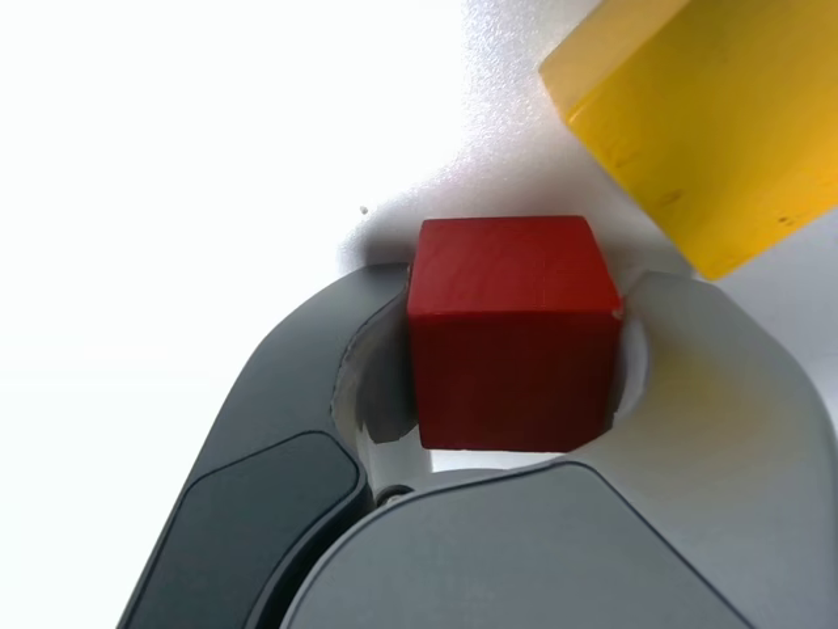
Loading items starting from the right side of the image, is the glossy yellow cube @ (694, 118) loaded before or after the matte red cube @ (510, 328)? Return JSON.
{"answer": "before"}
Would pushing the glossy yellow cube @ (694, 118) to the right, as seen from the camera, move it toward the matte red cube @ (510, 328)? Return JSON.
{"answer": "no"}
